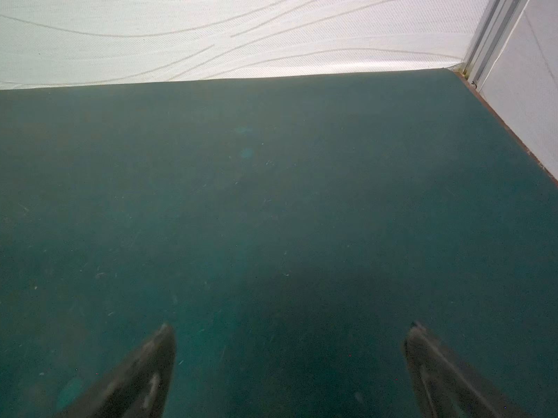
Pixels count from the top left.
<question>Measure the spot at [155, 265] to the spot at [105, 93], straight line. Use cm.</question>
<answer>34.2 cm</answer>
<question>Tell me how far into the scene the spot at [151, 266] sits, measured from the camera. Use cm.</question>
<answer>19.7 cm</answer>
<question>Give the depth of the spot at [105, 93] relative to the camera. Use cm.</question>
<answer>38.6 cm</answer>
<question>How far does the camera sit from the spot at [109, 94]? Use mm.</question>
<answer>383 mm</answer>
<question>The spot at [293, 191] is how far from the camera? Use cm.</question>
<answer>23.7 cm</answer>
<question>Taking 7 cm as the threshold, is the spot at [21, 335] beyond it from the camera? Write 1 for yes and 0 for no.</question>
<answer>1</answer>
